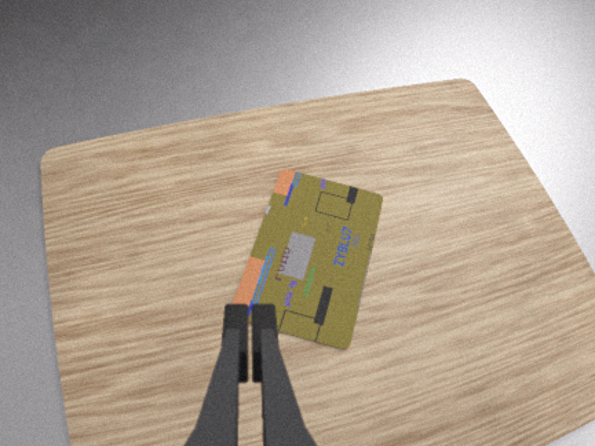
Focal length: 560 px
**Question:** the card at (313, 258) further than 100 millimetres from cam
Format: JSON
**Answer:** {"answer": true}

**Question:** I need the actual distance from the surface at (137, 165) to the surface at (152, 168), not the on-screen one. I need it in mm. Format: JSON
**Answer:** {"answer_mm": 8}

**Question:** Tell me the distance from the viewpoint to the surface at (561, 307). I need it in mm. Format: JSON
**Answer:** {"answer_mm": 257}

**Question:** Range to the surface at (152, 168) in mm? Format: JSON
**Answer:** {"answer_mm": 279}

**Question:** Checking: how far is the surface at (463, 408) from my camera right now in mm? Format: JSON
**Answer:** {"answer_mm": 226}

